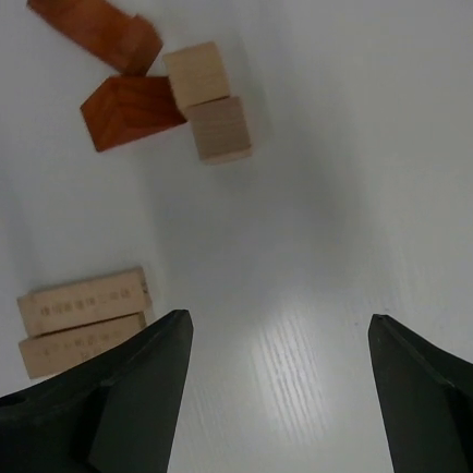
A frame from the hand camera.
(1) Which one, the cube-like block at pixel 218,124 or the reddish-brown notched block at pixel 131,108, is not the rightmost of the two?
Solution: The reddish-brown notched block.
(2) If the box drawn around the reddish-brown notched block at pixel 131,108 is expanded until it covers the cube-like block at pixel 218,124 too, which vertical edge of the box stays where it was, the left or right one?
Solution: Left.
